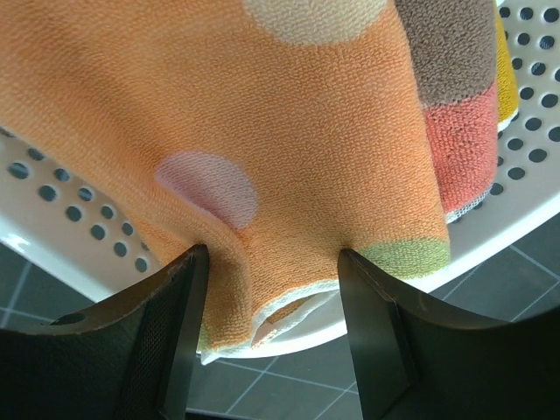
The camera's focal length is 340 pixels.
[request] In the actual world, the surface at column 464, row 320 is how far from the surface at column 16, row 272? Answer in centimeters.
[reply] 25.9 centimetres
[request] In the actual world, the surface at column 158, row 202 is how far from the surface at column 475, row 318? Answer in centimeters.
[reply] 10.8 centimetres
[request] In the actual world, the surface at column 427, row 24 is how far from the surface at column 290, row 402? Answer in centimeters.
[reply] 35.7 centimetres
[request] How far off is the surface at column 475, row 318 from whoever took this picture? Answer in centimeters.
[reply] 6.9 centimetres
[request] What depth would a depth sensor at the camera report for the surface at column 158, row 202? Answer in centimeters.
[reply] 12.9 centimetres
[request] Does the surface at column 290, row 402 sit beyond the 80 centimetres mark from the camera?
[reply] No
[request] Say which is more distant from the camera: the surface at column 464, row 320 or the surface at column 427, row 24.
[reply] The surface at column 427, row 24
